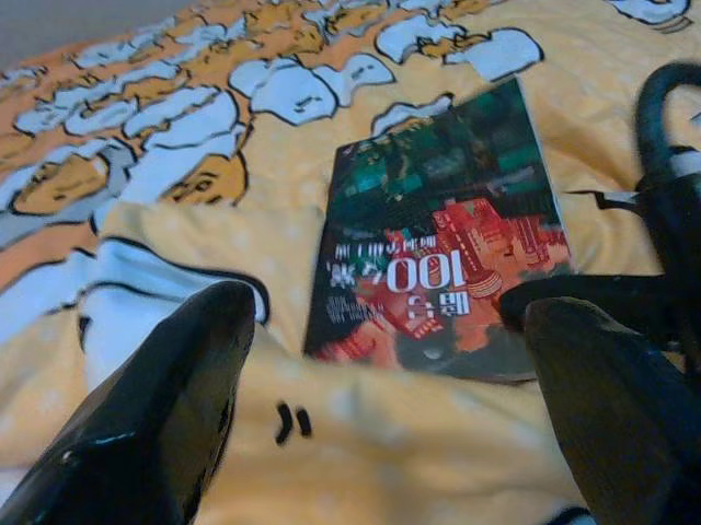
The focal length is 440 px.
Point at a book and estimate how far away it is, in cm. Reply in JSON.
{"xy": [444, 218], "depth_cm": 26.5}
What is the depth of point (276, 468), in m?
0.185
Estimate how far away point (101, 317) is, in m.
0.198
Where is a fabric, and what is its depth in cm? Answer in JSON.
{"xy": [169, 148], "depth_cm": 47.7}
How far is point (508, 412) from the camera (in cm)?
17.3
